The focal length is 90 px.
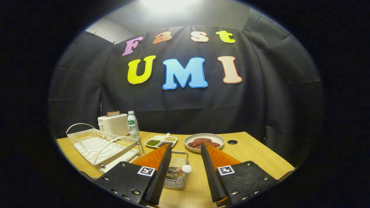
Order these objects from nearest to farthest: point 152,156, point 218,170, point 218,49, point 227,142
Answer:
point 218,170
point 152,156
point 227,142
point 218,49

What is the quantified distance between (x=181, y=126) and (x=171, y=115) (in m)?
0.117

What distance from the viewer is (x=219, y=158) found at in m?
0.093

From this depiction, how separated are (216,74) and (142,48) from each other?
825 millimetres

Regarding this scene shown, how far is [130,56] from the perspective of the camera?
723mm

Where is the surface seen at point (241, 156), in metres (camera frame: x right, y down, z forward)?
(0.211, 0.222, 0.282)

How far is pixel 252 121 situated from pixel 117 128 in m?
0.957

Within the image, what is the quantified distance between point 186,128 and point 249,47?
1.070 meters

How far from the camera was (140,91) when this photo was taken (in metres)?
0.716

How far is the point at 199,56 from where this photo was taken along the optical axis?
0.687 meters

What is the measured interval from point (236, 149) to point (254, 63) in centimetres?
79.6

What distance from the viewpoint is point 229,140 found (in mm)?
462

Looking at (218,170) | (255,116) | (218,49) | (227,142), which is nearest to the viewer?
(218,170)

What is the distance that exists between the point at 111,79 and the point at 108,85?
0.228ft

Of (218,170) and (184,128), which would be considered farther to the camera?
(184,128)

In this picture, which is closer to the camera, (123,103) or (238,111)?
(238,111)

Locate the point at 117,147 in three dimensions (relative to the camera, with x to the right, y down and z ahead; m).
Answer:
(-0.336, 0.219, 0.315)

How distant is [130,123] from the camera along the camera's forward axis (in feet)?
1.453

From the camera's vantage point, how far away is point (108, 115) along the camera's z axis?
16.32 inches

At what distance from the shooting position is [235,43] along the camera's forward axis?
650 mm

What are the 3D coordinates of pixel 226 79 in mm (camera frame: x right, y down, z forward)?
(296, -251, 664)

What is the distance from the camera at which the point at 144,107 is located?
2.342 feet
